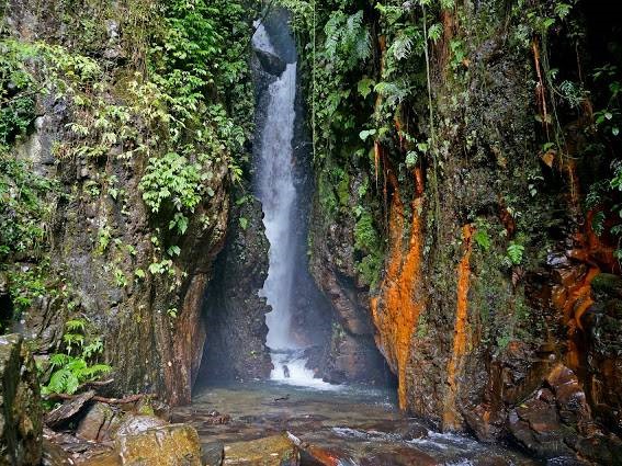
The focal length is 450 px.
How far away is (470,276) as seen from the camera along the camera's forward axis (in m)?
7.79

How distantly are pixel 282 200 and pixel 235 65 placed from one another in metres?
7.51

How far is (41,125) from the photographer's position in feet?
24.3

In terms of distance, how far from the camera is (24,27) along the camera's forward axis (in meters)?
7.80

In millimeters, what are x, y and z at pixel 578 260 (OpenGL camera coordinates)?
(4041, -415, -6871)

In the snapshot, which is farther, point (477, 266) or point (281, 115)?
point (281, 115)

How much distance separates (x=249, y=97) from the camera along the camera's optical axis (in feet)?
46.6

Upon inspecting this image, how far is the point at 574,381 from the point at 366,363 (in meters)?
7.82

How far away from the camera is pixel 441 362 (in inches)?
323

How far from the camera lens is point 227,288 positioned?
14.2 m

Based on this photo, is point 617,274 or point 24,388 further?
point 617,274

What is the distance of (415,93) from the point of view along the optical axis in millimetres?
8832

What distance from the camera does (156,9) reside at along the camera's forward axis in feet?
30.9

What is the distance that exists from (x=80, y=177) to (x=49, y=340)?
284cm

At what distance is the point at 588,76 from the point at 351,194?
6370 mm

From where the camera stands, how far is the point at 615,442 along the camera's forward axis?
587cm

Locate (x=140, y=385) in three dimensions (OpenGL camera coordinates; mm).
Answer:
(-3067, -2749, -7924)

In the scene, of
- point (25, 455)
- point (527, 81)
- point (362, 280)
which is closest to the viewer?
point (25, 455)

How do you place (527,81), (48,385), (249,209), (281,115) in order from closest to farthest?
(48,385), (527,81), (249,209), (281,115)

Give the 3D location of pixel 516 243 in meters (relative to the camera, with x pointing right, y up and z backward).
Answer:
(3.32, -0.18, -7.33)

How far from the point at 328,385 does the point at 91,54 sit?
10784 mm

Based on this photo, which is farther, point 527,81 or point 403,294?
point 403,294

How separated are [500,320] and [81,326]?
6773 millimetres
